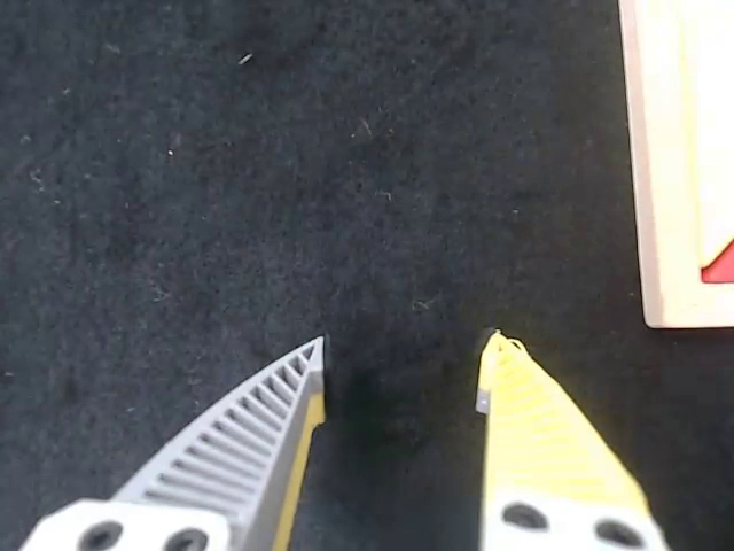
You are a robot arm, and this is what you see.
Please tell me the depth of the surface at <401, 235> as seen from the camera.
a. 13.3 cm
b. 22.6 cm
a
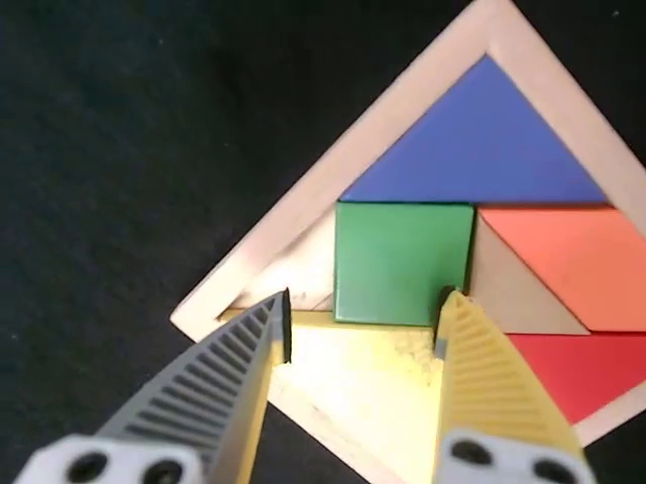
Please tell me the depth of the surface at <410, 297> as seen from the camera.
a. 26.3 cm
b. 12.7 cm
b
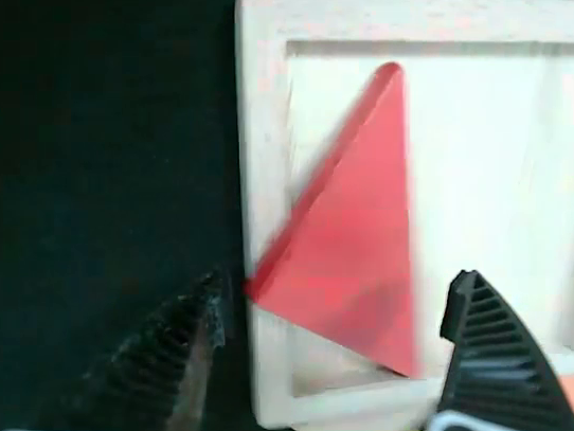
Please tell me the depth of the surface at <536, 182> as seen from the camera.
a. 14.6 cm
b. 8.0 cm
a
